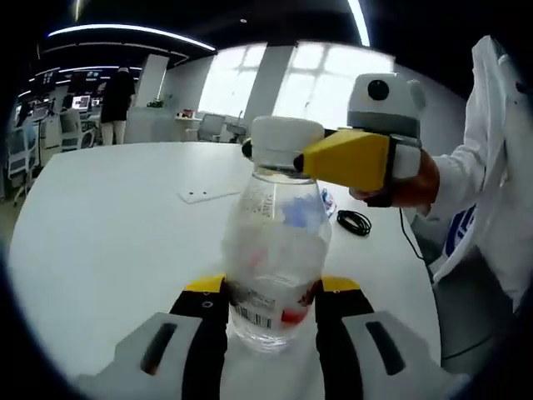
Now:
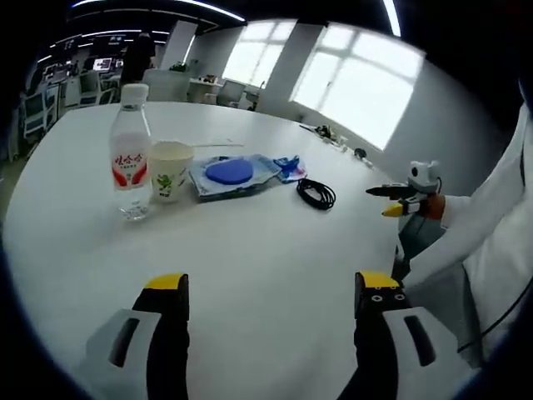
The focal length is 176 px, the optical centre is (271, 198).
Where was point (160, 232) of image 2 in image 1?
hidden
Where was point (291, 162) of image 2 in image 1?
[322, 196]
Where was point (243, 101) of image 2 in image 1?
[224, 133]
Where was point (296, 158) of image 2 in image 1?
[325, 191]
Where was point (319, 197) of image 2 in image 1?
[357, 225]
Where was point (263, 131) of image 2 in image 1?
hidden
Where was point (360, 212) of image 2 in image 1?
[385, 228]
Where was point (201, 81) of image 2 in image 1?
[180, 116]
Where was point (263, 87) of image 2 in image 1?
[242, 116]
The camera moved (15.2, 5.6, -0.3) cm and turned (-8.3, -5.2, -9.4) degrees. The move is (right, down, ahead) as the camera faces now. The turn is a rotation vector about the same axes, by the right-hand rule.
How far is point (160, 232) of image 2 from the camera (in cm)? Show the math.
Same point in image 1: hidden, so can't triangulate
Estimated depth ≈ 20.0 cm
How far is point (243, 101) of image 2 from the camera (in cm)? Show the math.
Same point in image 1: (224, 133)
Lens distortion: too large to triangulate
Estimated depth ≈ 293.0 cm
